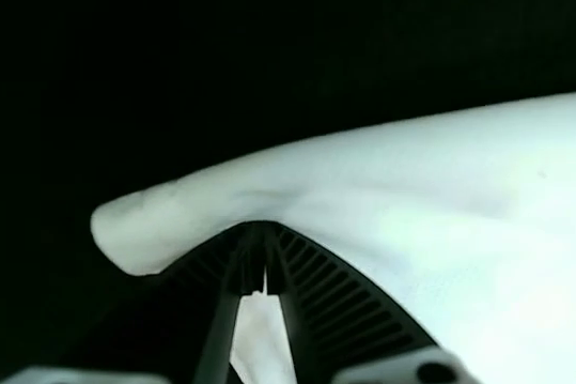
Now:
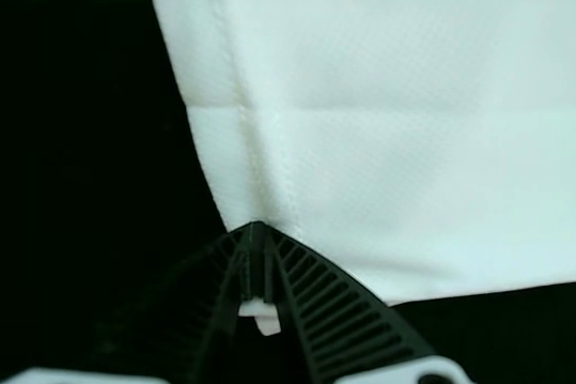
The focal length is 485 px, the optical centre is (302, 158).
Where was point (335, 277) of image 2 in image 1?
on the gripper
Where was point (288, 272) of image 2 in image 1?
on the gripper
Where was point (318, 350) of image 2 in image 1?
on the gripper
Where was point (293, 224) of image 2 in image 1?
[273, 382]
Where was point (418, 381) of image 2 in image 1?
on the gripper
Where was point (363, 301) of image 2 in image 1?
on the gripper
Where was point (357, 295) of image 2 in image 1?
on the gripper
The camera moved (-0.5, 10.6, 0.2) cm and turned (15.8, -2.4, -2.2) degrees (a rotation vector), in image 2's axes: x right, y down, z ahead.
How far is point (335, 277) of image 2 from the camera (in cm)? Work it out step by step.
In image 1: it moves with the camera, so can't triangulate
Depth by eye: about 10.5 cm
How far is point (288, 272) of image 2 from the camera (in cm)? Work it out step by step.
In image 1: it moves with the camera, so can't triangulate
Depth by eye: about 11.2 cm
